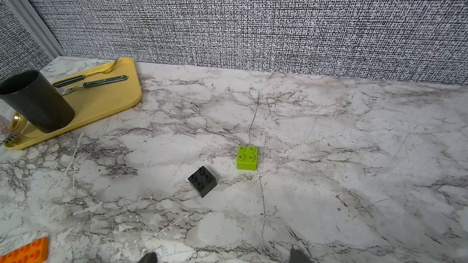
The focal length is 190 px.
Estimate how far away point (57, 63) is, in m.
0.644
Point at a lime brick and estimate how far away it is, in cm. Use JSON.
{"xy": [247, 157], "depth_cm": 30.8}
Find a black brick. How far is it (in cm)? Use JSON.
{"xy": [202, 181], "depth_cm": 29.6}
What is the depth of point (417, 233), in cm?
23.6
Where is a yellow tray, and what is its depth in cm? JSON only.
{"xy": [120, 91], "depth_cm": 49.0}
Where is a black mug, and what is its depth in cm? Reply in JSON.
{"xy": [35, 100], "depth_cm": 37.9}
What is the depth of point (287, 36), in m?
0.422
